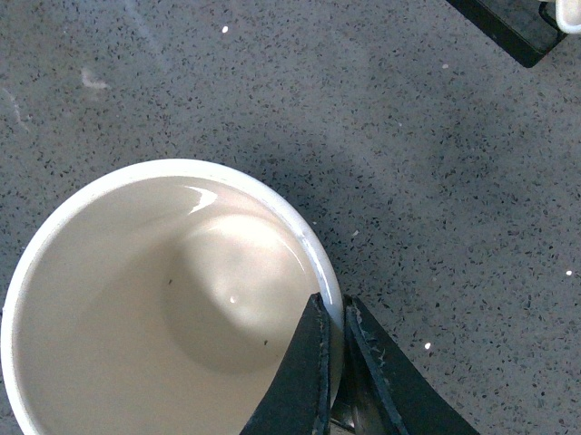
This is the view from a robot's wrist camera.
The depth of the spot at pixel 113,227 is 4.6 inches.
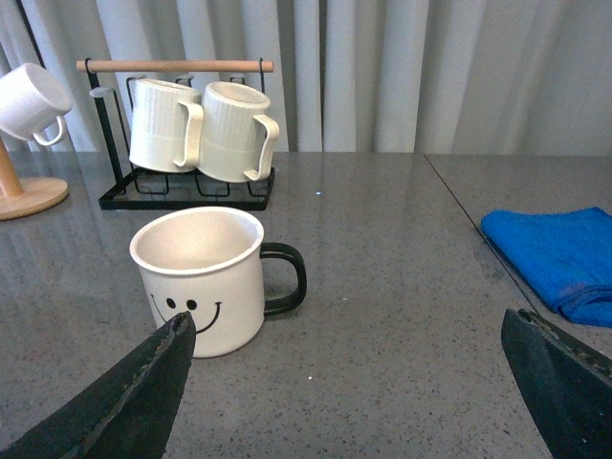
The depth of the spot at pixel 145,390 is 2.9 inches.
